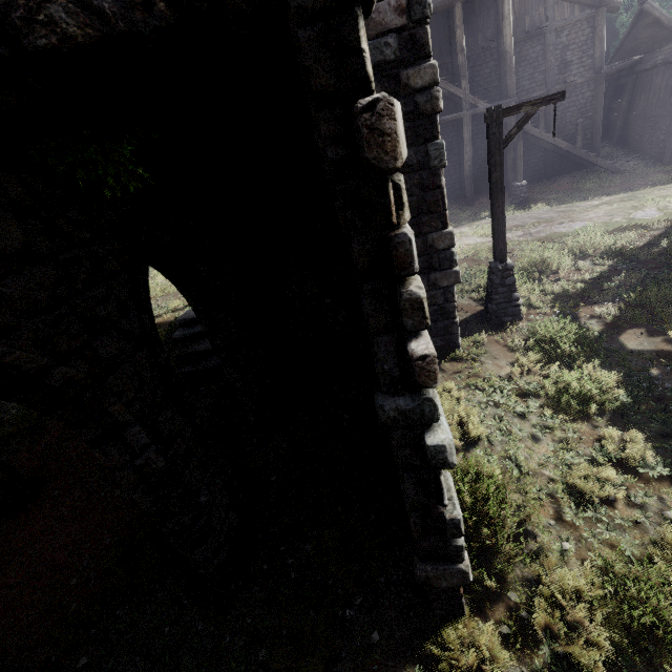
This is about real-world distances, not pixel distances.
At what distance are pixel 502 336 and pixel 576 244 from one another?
6901 millimetres

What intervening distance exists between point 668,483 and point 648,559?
137 centimetres

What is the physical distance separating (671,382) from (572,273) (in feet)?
18.7

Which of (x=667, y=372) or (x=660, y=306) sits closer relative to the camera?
(x=667, y=372)

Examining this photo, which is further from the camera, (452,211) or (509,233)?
(452,211)

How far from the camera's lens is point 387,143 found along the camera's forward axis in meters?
1.88

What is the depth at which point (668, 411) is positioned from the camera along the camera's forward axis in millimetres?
6059

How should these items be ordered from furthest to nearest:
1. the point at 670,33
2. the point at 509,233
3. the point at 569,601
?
1. the point at 670,33
2. the point at 509,233
3. the point at 569,601

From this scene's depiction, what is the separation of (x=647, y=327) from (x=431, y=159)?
6786mm

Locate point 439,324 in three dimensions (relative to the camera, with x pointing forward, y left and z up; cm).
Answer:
(802, -247, 26)

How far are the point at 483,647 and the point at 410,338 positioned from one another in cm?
377

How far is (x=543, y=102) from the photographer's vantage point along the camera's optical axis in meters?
7.16

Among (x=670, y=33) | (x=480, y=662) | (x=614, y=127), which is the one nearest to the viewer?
(x=480, y=662)

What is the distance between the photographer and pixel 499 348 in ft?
28.1

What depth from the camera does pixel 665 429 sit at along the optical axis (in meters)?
5.82

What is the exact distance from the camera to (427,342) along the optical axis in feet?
8.87

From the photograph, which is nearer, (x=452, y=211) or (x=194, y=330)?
(x=194, y=330)

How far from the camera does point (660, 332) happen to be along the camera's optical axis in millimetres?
7859

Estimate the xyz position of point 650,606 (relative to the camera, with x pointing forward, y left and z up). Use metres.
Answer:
(3.79, -3.55, -3.05)

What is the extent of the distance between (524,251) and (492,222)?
4888mm

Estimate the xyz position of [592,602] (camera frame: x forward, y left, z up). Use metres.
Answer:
(4.12, -3.15, -3.26)

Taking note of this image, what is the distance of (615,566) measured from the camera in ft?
13.8

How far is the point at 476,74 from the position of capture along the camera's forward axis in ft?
64.7
